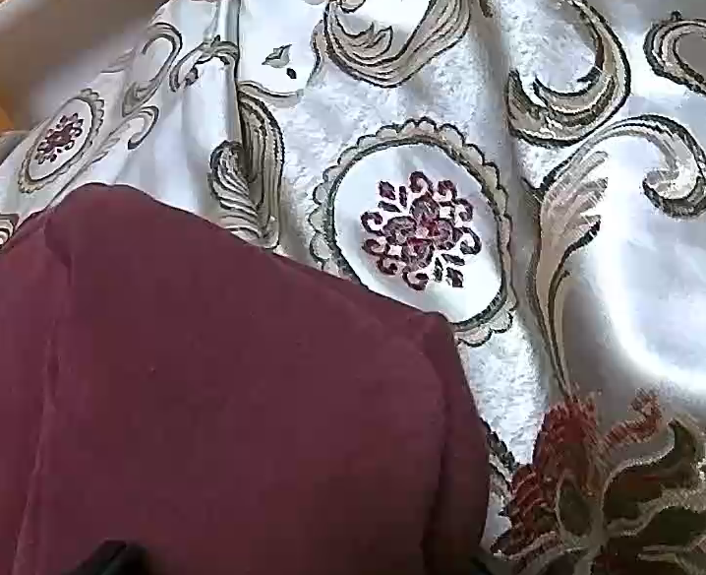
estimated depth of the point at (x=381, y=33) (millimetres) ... 259
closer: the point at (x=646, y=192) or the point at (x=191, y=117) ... point at (x=646, y=192)
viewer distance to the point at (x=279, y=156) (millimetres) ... 260
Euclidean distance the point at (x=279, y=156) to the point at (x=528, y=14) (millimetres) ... 104
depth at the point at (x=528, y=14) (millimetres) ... 201
